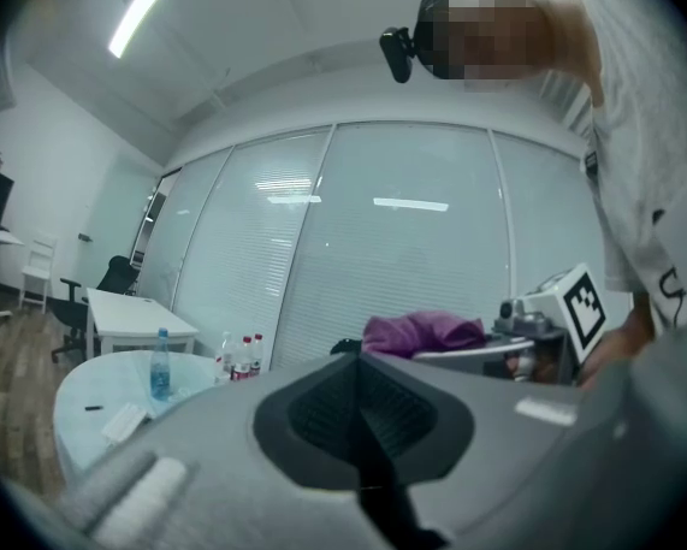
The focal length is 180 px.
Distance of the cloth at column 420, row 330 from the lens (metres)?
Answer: Roughly 0.147 m.
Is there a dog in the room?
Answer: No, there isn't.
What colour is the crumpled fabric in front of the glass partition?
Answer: Purple.
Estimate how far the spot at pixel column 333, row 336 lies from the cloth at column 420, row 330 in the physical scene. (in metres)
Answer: Roughly 0.761 m.
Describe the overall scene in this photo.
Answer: A wide-angle view shows an office-like room with frosted glass partitions, a wooden-look floor, tables and chairs. A round table on the left holds a bottle and a few small items, with more bottles just beyond it. A person in a light shirt stands on the right near a device bearing a black-and-white square marker.
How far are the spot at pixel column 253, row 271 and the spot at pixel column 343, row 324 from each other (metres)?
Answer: Roughly 0.638 m.
